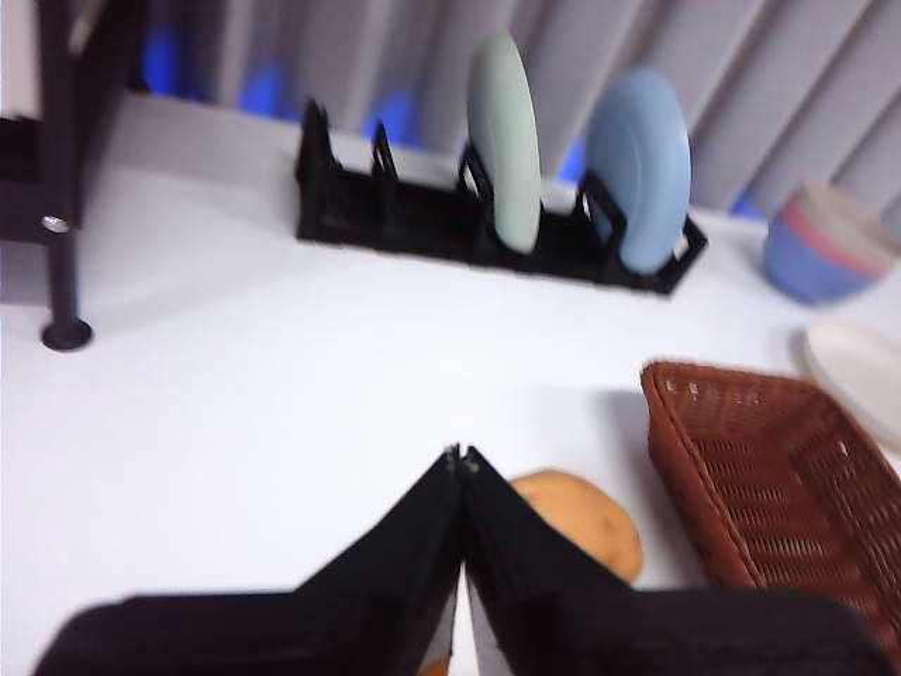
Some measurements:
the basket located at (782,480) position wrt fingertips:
right: 0.241 metres; down: 0.197 metres; forward: 0.299 metres
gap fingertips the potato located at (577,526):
0.234 metres
